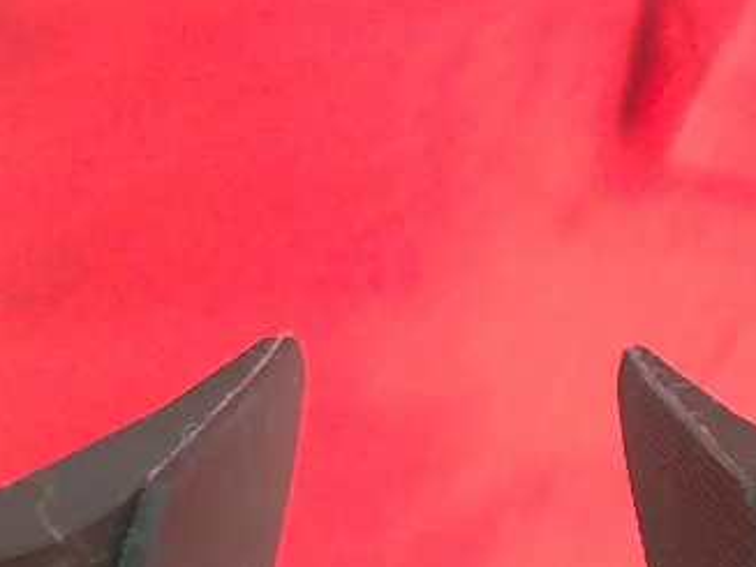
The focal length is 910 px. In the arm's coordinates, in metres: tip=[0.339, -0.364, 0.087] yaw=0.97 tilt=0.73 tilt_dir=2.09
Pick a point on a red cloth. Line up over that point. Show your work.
Red cloth: at (183, 26)
Going straight down, the gripper lands at: (350, 271)
Error right in the picture ≈ -0.034 m
Error up in the picture ≈ 0.054 m
Picture right, in the arm's axes = (cos(yaw), sin(yaw)) = (cos(0.97), sin(0.97)) = (0.565, 0.825)
Picture up, in the arm's axes = (-sin(yaw), cos(yaw)) = (-0.825, 0.565)
Move = error right * picture right + error up * picture up = -0.034 * (0.565, 0.825) + 0.054 * (-0.825, 0.565) = (-0.064, 0.002) m
Target = tip + move = (0.339, -0.364) + (-0.064, 0.002) = (0.275, -0.362) m
Length of the move = sqrt((-0.064)^2 + 0.002^2) = 0.064 m
Lined up before moving (within 0.02 m)? 0.064 >= 0.02, so no
